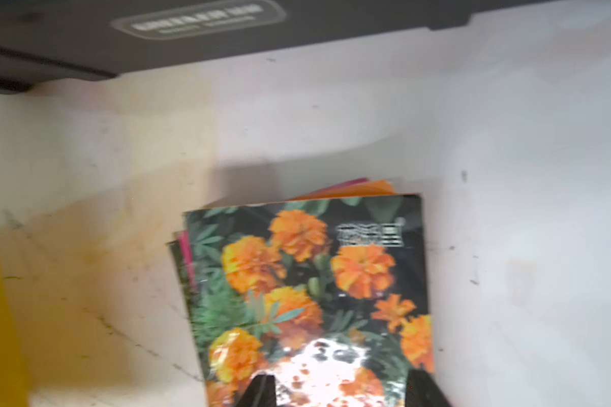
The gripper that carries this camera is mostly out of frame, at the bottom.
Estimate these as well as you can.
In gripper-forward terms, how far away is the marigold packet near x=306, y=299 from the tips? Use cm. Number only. 4.9
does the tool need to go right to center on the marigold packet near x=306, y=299 nope
